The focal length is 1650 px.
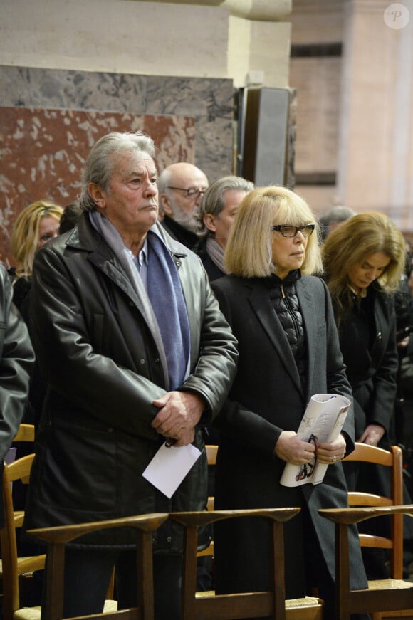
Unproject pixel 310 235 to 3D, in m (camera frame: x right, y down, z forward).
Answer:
(0.34, -0.25, 5.47)

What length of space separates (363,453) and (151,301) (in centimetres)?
142

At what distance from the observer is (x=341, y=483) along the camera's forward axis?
5.28m

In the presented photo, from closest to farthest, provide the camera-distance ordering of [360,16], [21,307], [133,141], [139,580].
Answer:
1. [139,580]
2. [133,141]
3. [21,307]
4. [360,16]

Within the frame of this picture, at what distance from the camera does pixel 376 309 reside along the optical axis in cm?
682

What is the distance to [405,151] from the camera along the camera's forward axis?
18398 mm

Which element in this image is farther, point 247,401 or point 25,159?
point 25,159

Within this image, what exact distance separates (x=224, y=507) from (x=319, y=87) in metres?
14.4

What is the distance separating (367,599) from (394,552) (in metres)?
1.52

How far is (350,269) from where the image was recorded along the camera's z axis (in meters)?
6.66

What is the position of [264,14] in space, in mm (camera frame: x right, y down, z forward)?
(319, -1622, 9069)

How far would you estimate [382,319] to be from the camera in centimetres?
685

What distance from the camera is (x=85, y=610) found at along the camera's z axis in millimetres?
4370

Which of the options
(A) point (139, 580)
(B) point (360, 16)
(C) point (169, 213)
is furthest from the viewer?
(B) point (360, 16)

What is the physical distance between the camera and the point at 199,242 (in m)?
7.21

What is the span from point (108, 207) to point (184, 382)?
569mm

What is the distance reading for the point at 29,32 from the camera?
8.18 metres

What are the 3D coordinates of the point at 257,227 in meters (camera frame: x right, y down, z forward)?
(0.16, -0.27, 5.31)

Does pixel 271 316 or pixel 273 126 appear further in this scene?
pixel 273 126

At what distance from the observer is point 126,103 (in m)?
8.25

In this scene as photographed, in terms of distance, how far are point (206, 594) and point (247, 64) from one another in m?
4.51

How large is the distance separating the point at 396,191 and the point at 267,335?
13406mm

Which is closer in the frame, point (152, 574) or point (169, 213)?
point (152, 574)
